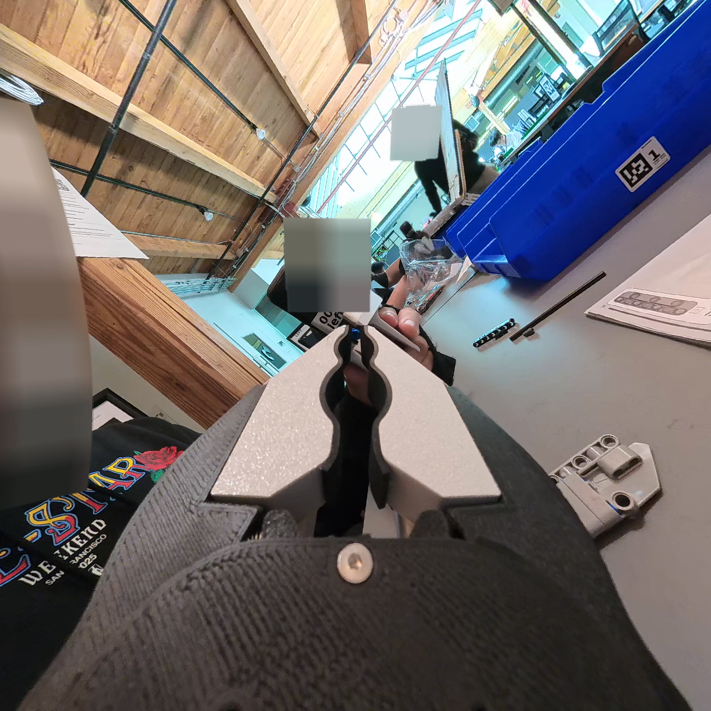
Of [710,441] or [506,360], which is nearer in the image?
[710,441]

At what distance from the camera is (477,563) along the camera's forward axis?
50mm

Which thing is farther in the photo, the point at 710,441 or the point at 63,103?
the point at 63,103

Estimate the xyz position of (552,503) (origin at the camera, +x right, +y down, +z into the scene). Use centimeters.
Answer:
(4.1, 3.1, 6.3)

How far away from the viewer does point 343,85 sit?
173.82 inches

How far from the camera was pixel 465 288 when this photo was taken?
0.657 metres

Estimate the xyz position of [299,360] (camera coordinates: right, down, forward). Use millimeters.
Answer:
(-20, 2, 106)

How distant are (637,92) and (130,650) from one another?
1.561ft

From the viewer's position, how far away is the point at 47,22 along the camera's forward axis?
1822 mm

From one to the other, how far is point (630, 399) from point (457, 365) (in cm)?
21.9

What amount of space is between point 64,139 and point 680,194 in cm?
355.7

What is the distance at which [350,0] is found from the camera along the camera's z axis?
361.3cm

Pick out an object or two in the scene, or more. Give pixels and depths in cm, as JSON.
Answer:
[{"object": "black beam", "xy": [494, 333], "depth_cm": 35.1}, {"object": "black axle", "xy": [558, 306], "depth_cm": 28.8}, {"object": "booklet", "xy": [661, 307], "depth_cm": 18.7}]

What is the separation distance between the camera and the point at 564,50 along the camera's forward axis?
3.242 meters

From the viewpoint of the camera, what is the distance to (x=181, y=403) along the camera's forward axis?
2.747 ft

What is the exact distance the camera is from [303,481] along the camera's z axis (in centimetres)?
6.7

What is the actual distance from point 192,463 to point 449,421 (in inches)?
2.58

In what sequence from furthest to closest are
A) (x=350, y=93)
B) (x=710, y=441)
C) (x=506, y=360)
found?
1. (x=350, y=93)
2. (x=506, y=360)
3. (x=710, y=441)
